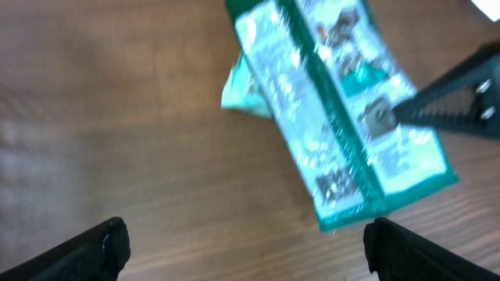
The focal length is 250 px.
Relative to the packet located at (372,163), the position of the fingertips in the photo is lower.
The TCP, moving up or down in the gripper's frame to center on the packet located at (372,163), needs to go 2.1 in down.
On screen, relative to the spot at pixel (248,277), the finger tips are higher.
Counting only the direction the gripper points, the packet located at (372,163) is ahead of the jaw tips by 5.4 in.
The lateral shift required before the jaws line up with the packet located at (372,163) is 4.6 in right.
